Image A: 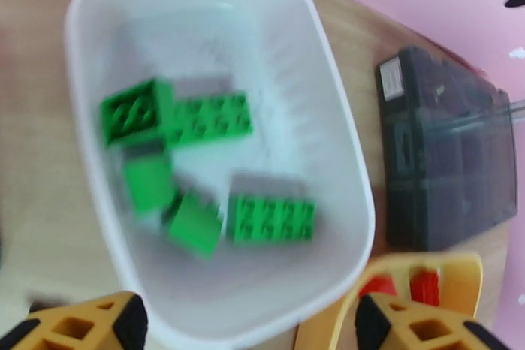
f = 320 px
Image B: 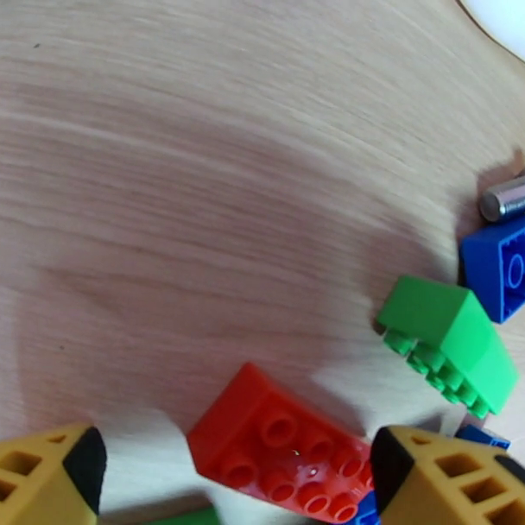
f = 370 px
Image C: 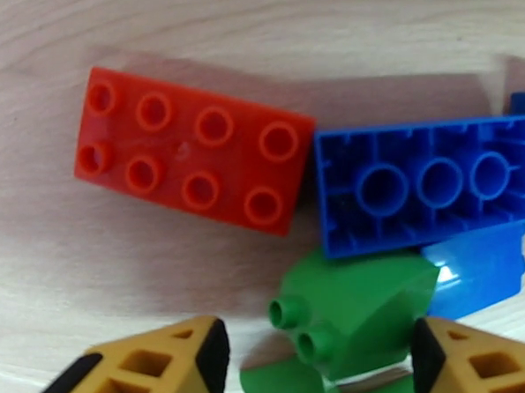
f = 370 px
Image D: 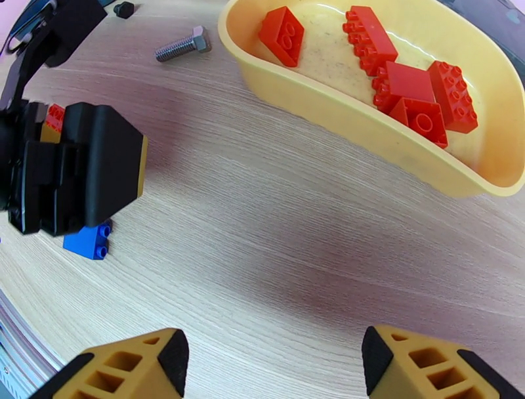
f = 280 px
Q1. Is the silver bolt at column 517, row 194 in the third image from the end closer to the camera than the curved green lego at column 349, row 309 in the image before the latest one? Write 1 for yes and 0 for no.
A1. 0

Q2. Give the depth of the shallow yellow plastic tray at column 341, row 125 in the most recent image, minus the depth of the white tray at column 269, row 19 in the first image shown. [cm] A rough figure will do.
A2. -7 centimetres

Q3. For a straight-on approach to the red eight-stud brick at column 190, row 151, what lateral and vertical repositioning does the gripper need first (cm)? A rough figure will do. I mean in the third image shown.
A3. left: 3 centimetres; up: 4 centimetres

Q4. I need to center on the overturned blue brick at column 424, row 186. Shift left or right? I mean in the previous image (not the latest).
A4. right

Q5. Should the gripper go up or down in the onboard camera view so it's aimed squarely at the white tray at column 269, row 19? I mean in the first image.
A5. up

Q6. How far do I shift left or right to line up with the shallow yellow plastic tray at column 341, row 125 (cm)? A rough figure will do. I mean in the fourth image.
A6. right: 4 centimetres

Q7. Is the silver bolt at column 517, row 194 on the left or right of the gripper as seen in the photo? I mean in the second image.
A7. right

